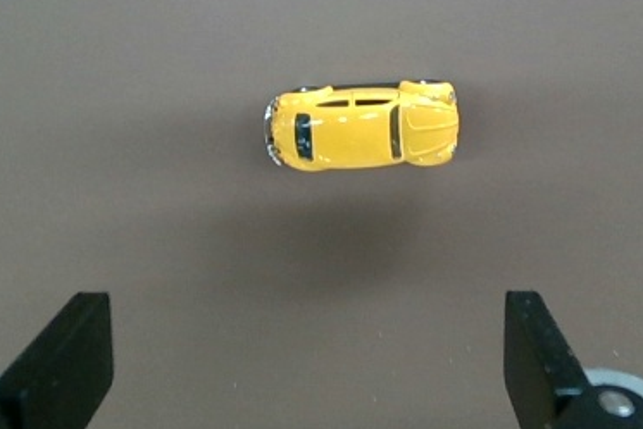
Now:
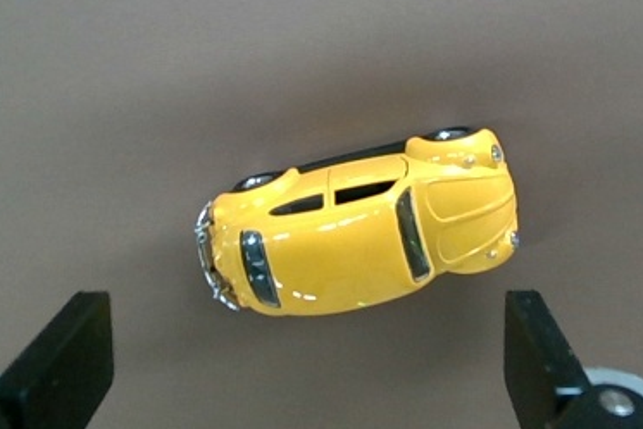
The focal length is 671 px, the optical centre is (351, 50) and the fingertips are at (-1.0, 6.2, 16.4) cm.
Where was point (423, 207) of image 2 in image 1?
[404, 118]
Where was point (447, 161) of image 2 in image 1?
[422, 95]
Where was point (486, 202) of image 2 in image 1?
[441, 123]
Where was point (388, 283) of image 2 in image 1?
[377, 157]
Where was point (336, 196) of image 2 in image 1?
[356, 102]
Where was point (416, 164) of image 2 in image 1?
[404, 94]
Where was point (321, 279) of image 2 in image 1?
[338, 149]
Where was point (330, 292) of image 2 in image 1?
[341, 158]
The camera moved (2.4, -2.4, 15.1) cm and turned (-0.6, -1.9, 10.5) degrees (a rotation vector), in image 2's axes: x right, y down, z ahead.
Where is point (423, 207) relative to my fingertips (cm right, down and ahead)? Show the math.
Match in image 1: (404, 118)
Lens distortion: small
With the camera's turn undone = (404, 118) rotated by (0.6, 1.9, -10.5) degrees = (437, 98)
Disparity in y = 98 - 207 = -109 px
Pixels from centre = 98 - 50 = 48 px
Depth = (focal length × move down - pixels from centre × move ahead) / disparity = (671 × (-2.4) - 48 × 15.1) / (-109) = (-1610.4 - 724.8) / (-109) = -2335.2 / (-109) = 21.4 cm
Right of the camera = (x - centre x) × depth / focal length = (423 - 351) × 21.4 / 671 = 2.3 cm
Down from the camera = (y - centre y) × depth / focal length = (207 - 50) × 21.4 / 671 = 5.0 cm
Offset = (right, down, depth) - fingertips = (2.3, 5.0, 21.4) - (-1.0, 6.2, 16.4) = (3.3, -1.2, 5.0) cm
Would closing now pinch that exact spot? no
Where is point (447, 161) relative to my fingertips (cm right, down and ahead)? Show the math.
Match in image 1: (422, 95)
Lens distortion: small
With the camera's turn undone = (422, 95) rotated by (0.6, 1.9, -10.5) degrees = (451, 72)
Disparity in y = 72 - 161 = -89 px
Pixels from centre = 72 - 50 = 22 px
Depth = (focal length × move down - pixels from centre × move ahead) / disparity = (671 × (-2.4) - 22 × 15.1) / (-89) = (-1610.4 - 332.2) / (-89) = -1942.6 / (-89) = 21.8 cm
Right of the camera = (x - centre x) × depth / focal length = (447 - 351) × 21.8 / 671 = 3.1 cm
Down from the camera = (y - centre y) × depth / focal length = (161 - 50) × 21.8 / 671 = 3.6 cm
Offset = (right, down, depth) - fingertips = (3.1, 3.6, 21.8) - (-1.0, 6.2, 16.4) = (4.1, -2.6, 5.4) cm
Would closing now pinch that exact spot? no
